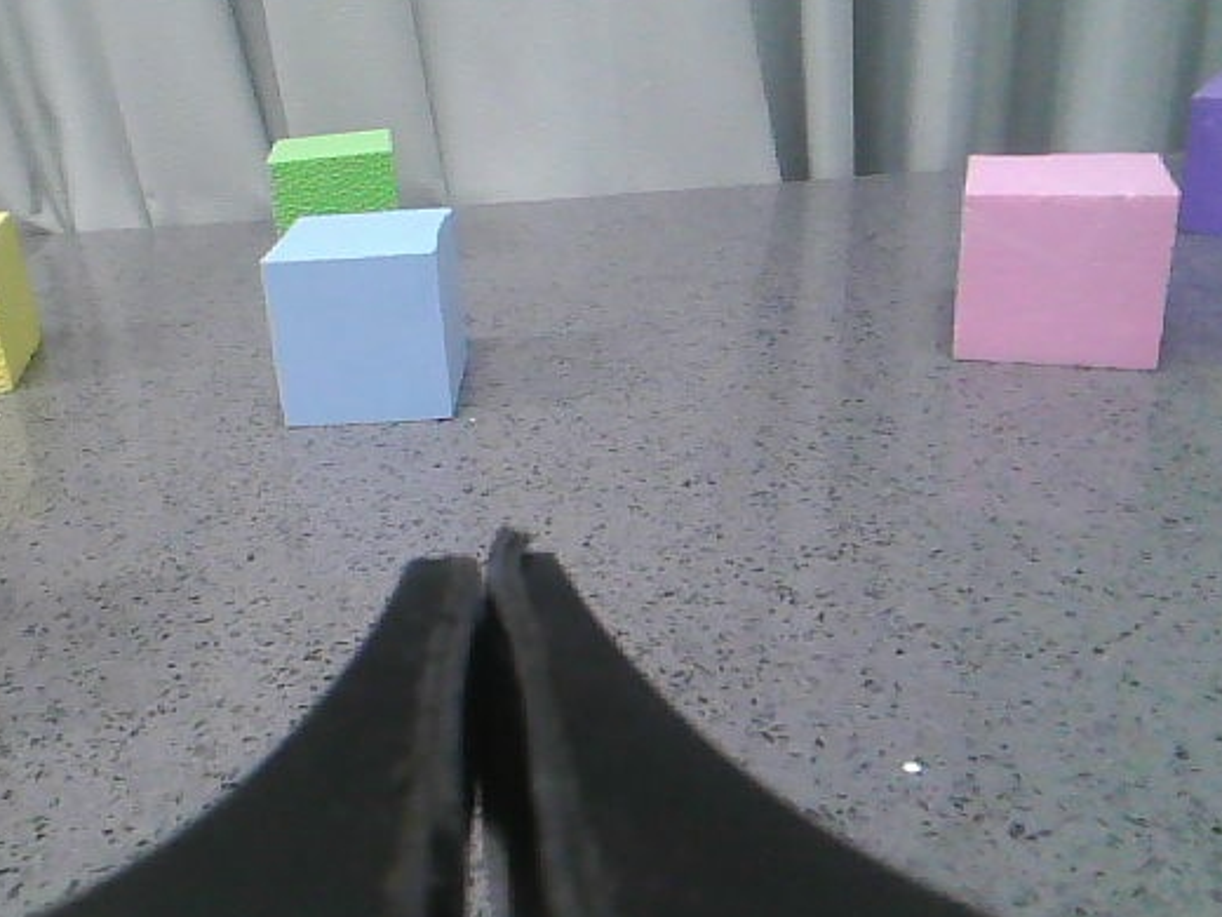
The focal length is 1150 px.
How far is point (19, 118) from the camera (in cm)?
71.1
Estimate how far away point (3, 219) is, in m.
0.49
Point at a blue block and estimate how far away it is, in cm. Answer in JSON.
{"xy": [360, 285], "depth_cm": 38.4}
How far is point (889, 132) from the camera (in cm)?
69.3
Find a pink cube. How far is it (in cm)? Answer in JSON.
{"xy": [1065, 264], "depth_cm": 38.2}
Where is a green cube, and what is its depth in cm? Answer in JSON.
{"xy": [327, 170], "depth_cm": 55.6}
